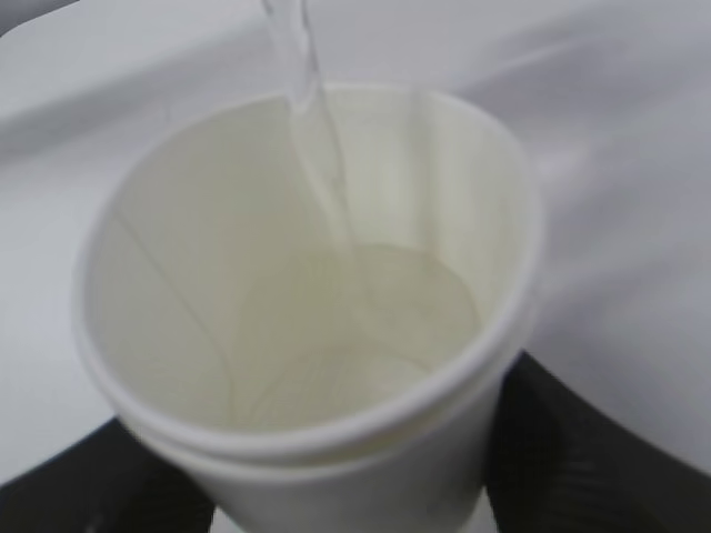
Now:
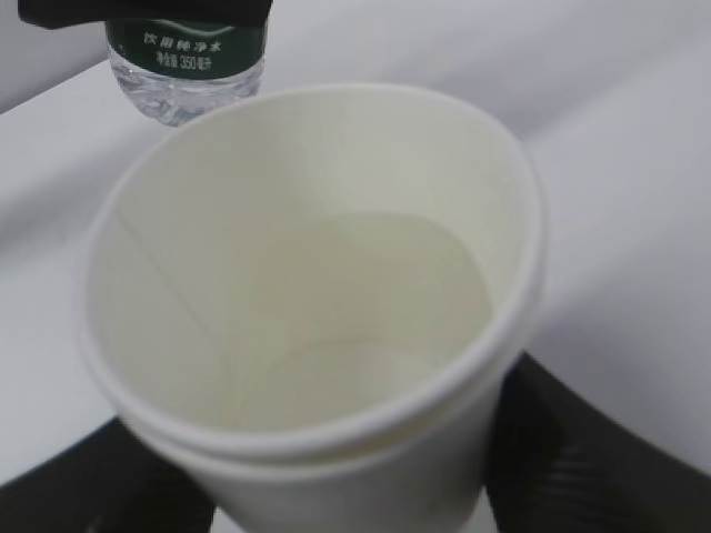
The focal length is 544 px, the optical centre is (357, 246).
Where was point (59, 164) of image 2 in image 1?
[163, 48]
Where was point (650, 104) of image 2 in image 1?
out of view
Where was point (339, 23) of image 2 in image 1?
out of view
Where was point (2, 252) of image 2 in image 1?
[103, 125]
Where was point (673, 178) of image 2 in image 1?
out of view
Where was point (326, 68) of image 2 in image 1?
out of view
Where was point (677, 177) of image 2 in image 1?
out of view
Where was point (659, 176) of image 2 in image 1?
out of view
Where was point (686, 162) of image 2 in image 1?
out of view
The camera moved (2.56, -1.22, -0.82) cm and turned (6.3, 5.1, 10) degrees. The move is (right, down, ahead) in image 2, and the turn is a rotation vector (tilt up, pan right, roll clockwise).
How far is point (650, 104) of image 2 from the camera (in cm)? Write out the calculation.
Match in image 1: out of view, so can't triangulate
Depth: about 27.7 cm
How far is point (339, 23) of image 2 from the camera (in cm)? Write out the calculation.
Match in image 1: out of view, so can't triangulate
Depth: about 48.3 cm
